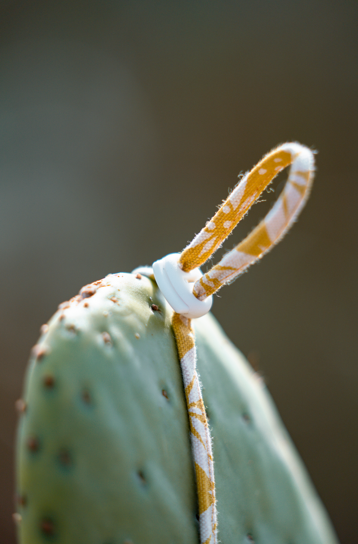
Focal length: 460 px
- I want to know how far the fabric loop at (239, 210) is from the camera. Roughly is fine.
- 3 inches
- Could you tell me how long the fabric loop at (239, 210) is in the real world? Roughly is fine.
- 1 inch
